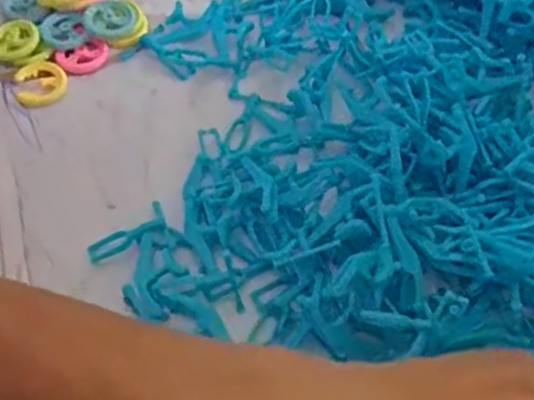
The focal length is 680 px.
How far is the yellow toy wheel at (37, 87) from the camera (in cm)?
39.1
